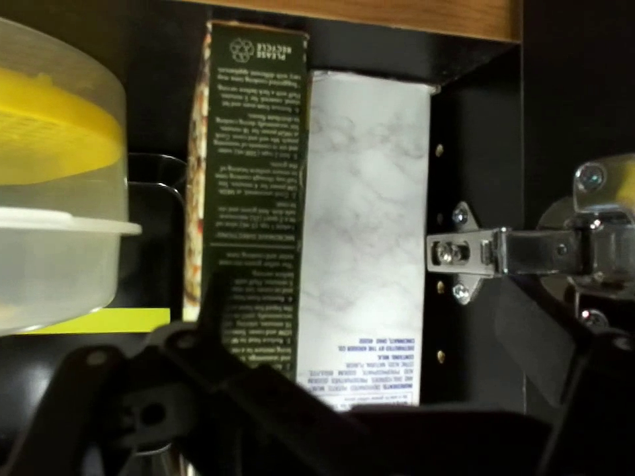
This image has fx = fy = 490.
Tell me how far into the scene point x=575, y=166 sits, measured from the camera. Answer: 6 in
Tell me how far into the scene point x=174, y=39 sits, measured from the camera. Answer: 7 in
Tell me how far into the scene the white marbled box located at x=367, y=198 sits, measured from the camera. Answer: 8 in
